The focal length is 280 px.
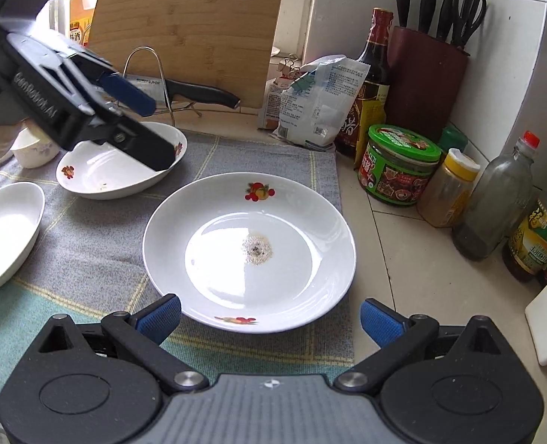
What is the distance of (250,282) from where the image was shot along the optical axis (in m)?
0.232

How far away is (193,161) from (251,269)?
0.644ft

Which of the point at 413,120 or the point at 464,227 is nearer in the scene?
the point at 464,227

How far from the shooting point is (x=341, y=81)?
1.171 ft

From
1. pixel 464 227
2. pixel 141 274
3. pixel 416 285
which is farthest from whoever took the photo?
pixel 464 227

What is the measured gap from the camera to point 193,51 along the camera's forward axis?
374 millimetres

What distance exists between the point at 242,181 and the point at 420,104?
303 mm

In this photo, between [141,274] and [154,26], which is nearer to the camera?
[141,274]

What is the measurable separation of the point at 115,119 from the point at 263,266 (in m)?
0.177

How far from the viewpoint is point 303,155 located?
1.303ft

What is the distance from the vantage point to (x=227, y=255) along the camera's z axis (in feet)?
0.826

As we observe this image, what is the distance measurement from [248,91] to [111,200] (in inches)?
10.17

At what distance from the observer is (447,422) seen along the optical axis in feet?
0.117

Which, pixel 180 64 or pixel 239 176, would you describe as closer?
pixel 239 176

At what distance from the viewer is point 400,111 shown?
1.234ft

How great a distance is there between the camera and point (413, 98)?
360 mm

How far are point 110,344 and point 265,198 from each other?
237 millimetres

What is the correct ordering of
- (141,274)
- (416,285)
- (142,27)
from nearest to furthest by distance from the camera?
1. (141,274)
2. (416,285)
3. (142,27)

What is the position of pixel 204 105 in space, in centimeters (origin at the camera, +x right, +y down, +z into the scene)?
(-13.6, -23.1, 50.3)

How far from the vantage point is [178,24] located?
35.4cm

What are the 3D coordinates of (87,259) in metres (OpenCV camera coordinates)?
(-0.179, 0.034, 0.224)

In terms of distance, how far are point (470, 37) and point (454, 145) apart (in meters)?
0.198

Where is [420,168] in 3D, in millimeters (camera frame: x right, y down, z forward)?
(179, -67, 304)
